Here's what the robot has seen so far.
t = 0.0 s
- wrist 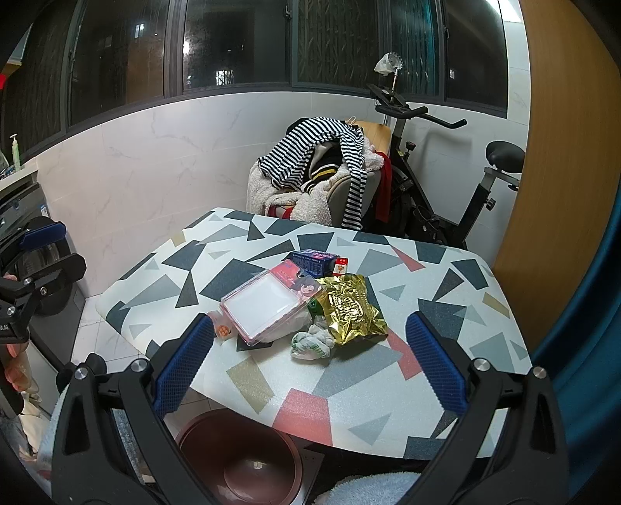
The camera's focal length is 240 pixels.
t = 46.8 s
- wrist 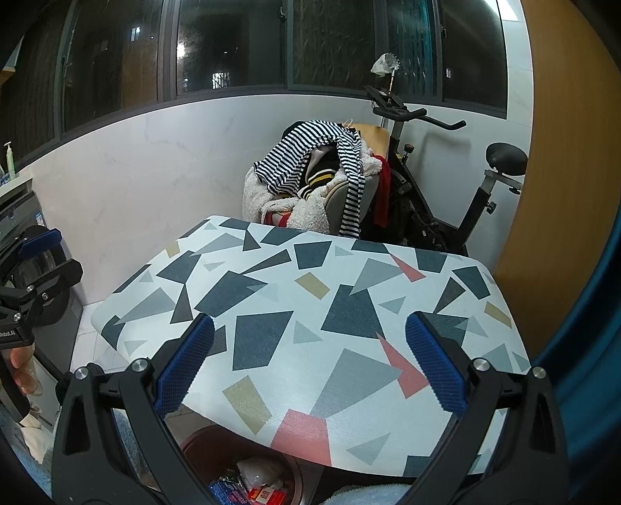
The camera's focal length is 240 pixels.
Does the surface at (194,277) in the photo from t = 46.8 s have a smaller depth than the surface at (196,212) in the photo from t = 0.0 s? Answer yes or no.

Yes.

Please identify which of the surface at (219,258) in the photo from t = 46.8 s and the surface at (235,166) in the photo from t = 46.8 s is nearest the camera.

The surface at (219,258) in the photo from t = 46.8 s.

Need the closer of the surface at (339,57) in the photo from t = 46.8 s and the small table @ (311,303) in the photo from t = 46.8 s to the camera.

The small table @ (311,303) in the photo from t = 46.8 s.

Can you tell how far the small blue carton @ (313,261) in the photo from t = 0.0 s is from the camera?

47.8 cm.

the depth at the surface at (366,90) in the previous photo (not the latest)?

144.3 cm.

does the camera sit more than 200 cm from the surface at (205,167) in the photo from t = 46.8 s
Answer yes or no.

No.

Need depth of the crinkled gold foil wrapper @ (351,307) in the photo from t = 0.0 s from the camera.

38.0 cm.

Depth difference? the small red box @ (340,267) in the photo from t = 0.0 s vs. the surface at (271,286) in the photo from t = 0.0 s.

6.9 cm.

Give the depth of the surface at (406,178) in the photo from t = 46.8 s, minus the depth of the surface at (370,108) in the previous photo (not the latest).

-25.4 cm.

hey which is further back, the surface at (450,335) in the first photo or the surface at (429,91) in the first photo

The surface at (429,91) in the first photo.

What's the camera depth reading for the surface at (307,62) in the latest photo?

127.3 cm.

